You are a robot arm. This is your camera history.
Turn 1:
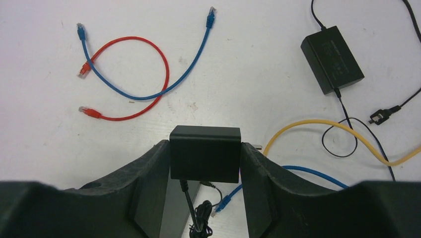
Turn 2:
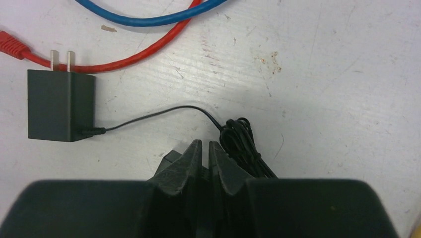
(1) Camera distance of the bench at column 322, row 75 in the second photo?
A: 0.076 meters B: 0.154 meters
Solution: B
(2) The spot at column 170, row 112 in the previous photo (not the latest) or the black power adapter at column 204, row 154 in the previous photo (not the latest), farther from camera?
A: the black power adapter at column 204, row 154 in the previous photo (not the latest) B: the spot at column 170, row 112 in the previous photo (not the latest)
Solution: B
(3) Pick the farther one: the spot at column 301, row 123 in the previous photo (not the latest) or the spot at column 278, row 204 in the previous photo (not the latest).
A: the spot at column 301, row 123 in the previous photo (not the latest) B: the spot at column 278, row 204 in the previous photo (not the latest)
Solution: A
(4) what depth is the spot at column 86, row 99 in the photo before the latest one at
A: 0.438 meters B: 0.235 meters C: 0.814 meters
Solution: A
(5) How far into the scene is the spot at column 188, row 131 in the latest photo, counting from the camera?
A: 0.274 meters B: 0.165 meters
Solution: B
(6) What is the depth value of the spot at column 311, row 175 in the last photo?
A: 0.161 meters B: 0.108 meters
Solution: A
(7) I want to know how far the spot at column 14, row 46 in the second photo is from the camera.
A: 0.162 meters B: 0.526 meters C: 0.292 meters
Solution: A
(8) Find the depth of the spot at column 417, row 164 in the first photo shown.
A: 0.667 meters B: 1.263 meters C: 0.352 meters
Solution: C
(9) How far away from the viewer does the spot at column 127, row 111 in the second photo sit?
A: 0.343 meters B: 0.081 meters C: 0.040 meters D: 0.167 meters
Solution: D
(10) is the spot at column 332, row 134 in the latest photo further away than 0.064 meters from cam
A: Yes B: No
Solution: A
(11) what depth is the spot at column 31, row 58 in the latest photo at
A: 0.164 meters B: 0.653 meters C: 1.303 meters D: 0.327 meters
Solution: A
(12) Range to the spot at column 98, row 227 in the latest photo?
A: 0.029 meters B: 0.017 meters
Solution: A
